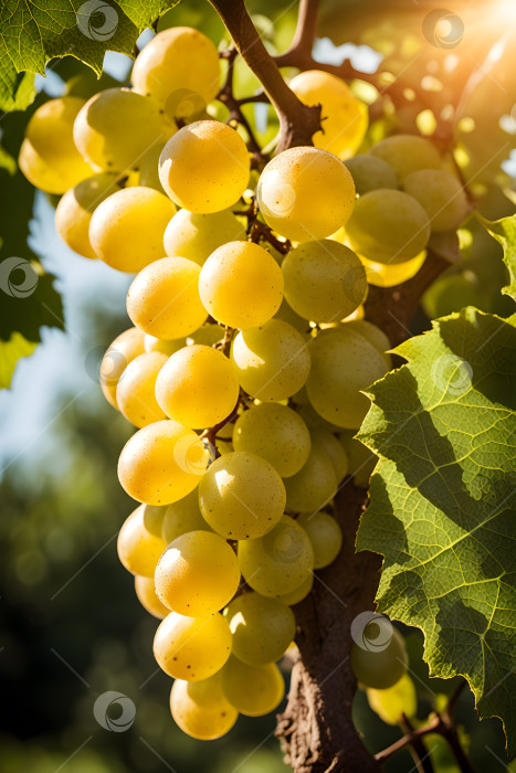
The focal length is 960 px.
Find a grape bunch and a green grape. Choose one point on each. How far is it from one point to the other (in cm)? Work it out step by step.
Grape bunch: pixel (234, 348), depth ≈ 20.7 cm
Green grape: pixel (343, 376), depth ≈ 20.7 cm
Gap across the image ≈ 2.4 cm
Depth gap = 20.7 - 20.7 = 0.0 cm
Total distance = √(gap across the image² + depth gap²) = √(2.4² + 0.0²) = 2.4 cm
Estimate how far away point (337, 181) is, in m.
0.195
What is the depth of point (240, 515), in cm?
19.2
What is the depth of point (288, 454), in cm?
20.3
